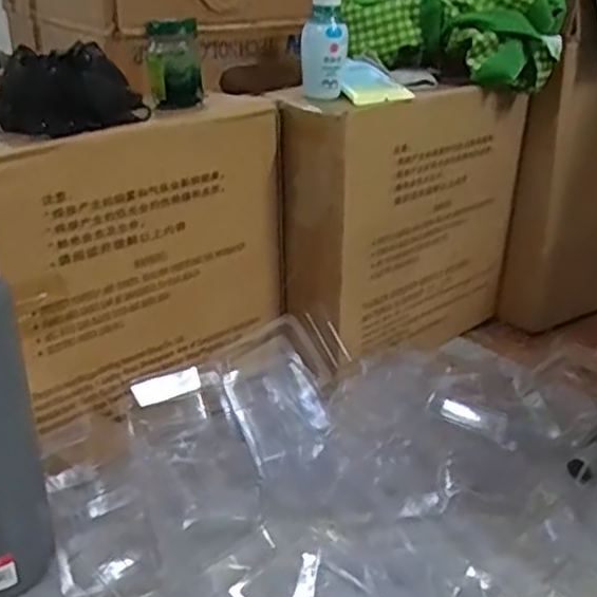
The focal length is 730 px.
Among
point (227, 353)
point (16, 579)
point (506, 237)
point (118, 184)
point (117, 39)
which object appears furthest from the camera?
point (506, 237)

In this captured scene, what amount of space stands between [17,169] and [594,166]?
618 millimetres

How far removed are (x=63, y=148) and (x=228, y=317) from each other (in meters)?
0.224

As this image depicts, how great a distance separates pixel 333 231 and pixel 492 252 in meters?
0.266

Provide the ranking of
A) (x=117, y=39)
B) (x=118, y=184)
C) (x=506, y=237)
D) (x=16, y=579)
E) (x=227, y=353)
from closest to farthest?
(x=16, y=579)
(x=118, y=184)
(x=227, y=353)
(x=117, y=39)
(x=506, y=237)

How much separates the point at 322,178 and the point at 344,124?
0.053 m

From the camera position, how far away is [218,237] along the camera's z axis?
62.7 centimetres

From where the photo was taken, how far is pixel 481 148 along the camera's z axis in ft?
2.438

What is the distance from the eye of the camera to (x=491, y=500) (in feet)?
1.833

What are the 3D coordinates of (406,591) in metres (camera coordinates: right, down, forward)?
(0.070, 0.191, 0.480)

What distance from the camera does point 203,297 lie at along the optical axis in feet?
2.081

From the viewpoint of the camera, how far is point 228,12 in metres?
0.791

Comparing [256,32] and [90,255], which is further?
[256,32]

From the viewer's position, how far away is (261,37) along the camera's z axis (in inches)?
32.53

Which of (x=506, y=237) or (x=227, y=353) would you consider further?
(x=506, y=237)

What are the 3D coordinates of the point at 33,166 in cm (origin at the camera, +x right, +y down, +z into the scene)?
(-17.8, -8.8, 48.4)

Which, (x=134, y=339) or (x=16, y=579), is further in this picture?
(x=134, y=339)

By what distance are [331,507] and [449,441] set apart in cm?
10.9

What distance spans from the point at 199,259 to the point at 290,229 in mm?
100

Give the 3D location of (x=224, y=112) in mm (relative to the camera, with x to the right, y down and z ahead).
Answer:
(-60, -151, 597)

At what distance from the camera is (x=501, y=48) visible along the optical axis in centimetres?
69.3

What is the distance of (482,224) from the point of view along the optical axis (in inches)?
31.27

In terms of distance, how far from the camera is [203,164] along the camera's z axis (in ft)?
1.922
